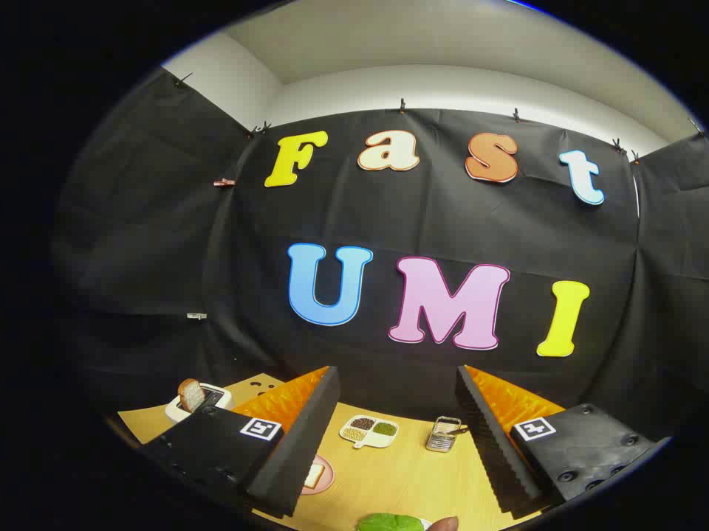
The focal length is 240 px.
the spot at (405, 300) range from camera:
71.0 cm.
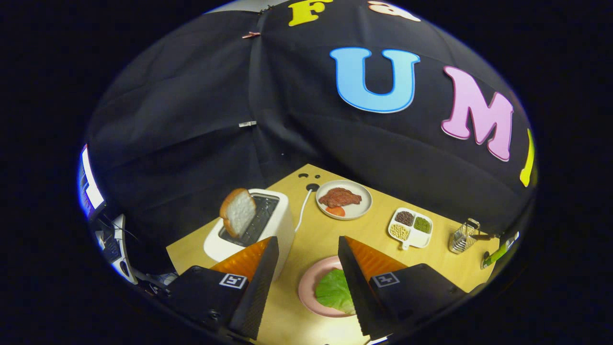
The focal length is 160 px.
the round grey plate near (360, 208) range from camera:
51.1 cm.
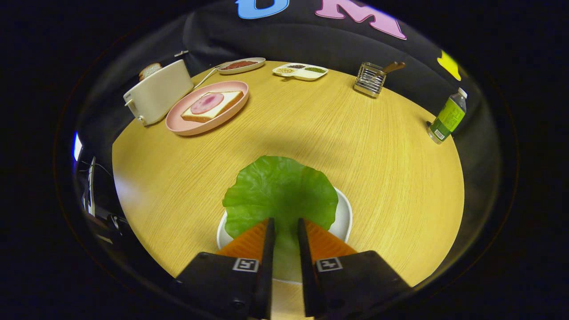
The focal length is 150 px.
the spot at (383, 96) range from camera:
31.7 cm.
